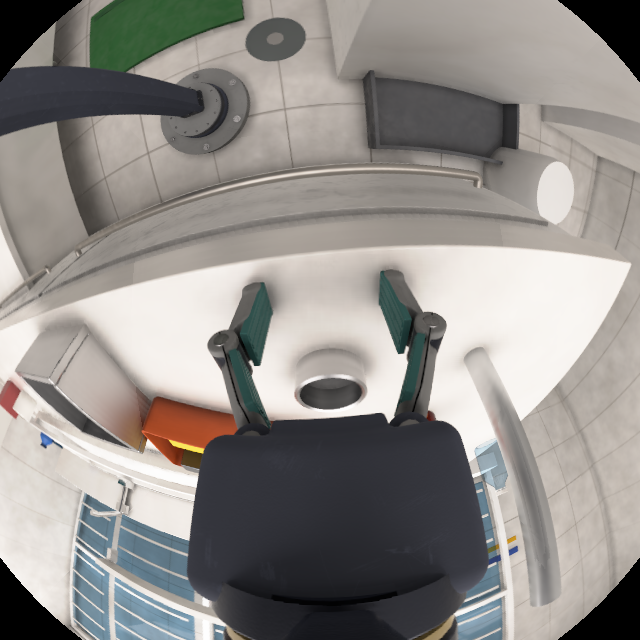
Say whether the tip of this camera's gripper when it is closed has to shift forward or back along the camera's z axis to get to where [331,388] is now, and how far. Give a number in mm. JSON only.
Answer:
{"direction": "forward", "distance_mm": 72}

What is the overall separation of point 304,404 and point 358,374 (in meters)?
0.052

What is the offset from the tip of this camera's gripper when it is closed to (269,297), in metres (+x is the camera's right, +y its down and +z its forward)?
(-0.034, -0.004, 0.009)

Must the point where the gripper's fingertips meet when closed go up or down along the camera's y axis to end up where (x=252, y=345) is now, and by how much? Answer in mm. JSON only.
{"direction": "down", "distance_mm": 22}

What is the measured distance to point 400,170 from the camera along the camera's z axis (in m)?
0.276

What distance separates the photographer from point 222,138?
643 mm

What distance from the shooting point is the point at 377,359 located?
187 mm

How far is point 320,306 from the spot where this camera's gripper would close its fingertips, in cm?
1.5

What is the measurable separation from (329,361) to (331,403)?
5.2cm

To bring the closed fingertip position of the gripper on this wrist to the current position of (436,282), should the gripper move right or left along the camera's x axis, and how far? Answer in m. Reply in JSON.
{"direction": "right", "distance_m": 0.072}

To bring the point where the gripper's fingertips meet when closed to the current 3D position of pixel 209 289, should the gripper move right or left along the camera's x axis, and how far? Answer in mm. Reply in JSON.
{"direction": "left", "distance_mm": 72}

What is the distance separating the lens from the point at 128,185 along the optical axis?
28.54 inches

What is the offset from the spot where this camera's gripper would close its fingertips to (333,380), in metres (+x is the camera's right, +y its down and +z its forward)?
(0.009, 0.062, 0.064)

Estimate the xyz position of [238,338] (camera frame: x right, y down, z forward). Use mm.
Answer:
(-39, 9, 111)

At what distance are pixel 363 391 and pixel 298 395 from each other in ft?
0.161

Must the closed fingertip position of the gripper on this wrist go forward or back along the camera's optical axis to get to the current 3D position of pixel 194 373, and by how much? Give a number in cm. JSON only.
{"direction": "forward", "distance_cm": 6.2}

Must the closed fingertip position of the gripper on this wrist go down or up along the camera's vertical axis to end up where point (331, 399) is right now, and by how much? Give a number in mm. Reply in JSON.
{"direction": "down", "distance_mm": 79}

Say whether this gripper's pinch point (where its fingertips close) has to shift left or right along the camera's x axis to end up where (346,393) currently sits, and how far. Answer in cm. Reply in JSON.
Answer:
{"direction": "right", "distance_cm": 2.0}

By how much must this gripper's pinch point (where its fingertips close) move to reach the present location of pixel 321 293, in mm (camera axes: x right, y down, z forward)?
(-2, -6, 8)

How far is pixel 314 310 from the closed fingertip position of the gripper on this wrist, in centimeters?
1.8
